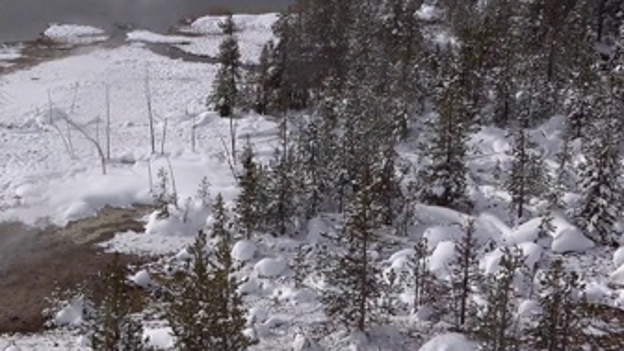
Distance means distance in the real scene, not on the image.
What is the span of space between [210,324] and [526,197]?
22573 mm

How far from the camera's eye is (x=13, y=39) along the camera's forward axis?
7164 centimetres

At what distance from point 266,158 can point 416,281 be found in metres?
18.0

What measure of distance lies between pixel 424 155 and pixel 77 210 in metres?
17.8

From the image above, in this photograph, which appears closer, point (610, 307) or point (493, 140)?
point (610, 307)

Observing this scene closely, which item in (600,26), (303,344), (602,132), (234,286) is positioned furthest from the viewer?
(600,26)

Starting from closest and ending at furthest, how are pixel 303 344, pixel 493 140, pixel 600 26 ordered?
pixel 303 344 < pixel 493 140 < pixel 600 26

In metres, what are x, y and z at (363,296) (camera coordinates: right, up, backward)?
(1.55, -3.80, -24.31)

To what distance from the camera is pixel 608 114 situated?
40162mm

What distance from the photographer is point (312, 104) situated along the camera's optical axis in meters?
50.1

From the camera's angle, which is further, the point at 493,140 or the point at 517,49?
the point at 517,49

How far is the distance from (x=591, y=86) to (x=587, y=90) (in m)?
1.13

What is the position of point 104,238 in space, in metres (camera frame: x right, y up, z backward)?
(-9.54, -2.93, -33.49)

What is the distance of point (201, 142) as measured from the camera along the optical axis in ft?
154

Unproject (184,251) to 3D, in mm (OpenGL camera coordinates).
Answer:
(-5568, -3322, -32171)

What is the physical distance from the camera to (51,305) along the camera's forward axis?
27.3 metres

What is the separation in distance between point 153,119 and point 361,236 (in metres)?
30.6

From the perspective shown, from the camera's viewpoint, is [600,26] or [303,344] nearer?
[303,344]

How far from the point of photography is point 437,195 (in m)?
37.5

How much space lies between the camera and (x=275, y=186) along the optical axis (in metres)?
32.8

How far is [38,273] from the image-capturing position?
1185 inches

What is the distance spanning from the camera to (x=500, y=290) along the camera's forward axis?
22651 mm

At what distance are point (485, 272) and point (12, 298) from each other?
18.3 m
